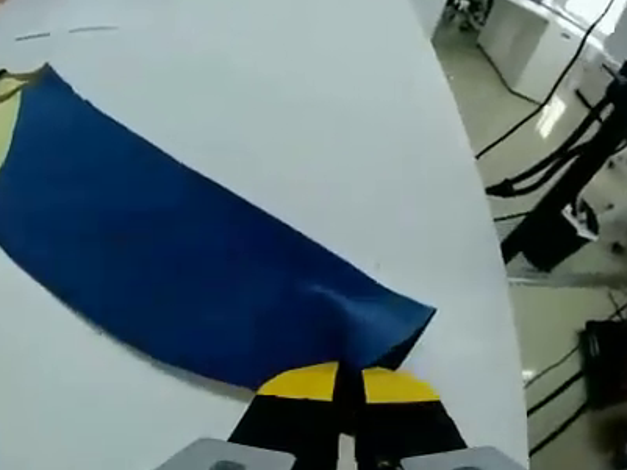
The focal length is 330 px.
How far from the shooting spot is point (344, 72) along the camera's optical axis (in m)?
0.304

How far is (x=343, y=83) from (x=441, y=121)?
0.328ft

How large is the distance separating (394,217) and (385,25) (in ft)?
1.203

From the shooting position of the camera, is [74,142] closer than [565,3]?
Yes

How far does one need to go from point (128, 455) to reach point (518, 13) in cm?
317.3

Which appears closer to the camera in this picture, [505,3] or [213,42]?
[213,42]

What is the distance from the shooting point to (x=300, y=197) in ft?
0.673

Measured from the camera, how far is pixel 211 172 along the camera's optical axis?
207mm

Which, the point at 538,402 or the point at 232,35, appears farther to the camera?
the point at 538,402

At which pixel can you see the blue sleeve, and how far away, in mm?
[172, 238], 174 mm

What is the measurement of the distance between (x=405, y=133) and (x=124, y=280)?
232mm

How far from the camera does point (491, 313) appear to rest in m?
0.174

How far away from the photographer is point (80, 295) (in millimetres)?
147

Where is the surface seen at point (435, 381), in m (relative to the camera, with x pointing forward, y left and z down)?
(0.149, -0.060, 0.076)

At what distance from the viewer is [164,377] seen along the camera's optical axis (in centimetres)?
13.5

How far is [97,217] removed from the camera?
0.567ft

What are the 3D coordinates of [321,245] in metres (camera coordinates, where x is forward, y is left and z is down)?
(0.178, -0.004, 0.006)

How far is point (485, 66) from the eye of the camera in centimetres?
231.3
